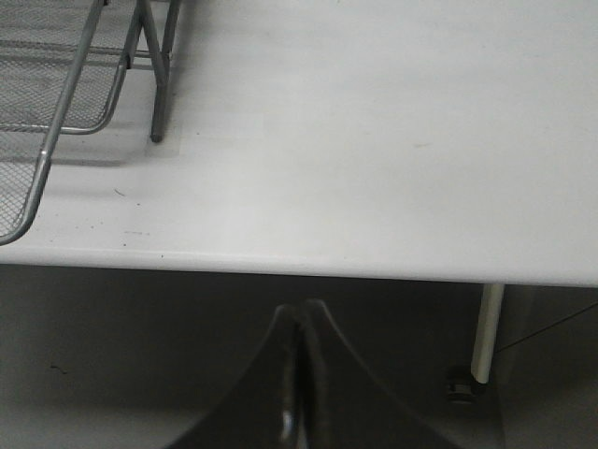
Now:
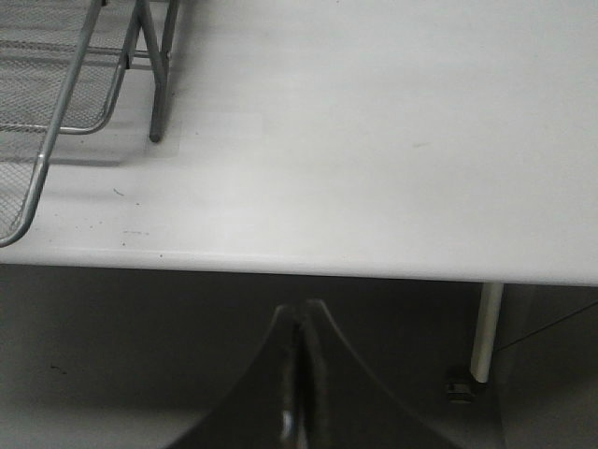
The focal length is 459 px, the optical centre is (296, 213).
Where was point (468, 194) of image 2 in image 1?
[470, 194]
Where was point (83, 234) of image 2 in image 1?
[84, 234]
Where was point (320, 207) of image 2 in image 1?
[322, 207]
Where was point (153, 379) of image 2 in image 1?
[153, 379]
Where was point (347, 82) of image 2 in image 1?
[348, 83]
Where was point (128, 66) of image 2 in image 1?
[129, 66]
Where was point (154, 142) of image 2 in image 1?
[155, 142]
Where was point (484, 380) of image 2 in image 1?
[485, 381]
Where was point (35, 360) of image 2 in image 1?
[36, 360]
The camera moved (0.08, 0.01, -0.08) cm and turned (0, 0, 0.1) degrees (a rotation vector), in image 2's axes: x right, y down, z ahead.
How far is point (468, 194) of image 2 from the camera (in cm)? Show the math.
Match in image 1: (470, 194)
Lens distortion: small
Corrected for the turn = (470, 194) rotated by (0, 0, -0.1) degrees = (470, 194)
Parallax in x = 470 - 468 = 2 px, too small to triangulate
Depth by eye: about 40.7 cm
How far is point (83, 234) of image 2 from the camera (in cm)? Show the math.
Match in image 1: (84, 234)
Lens distortion: small
Corrected for the turn = (84, 234) rotated by (0, 0, -0.1) degrees = (84, 234)
Parallax in x = 84 - 83 = 1 px, too small to triangulate
Depth by eye: about 37.4 cm
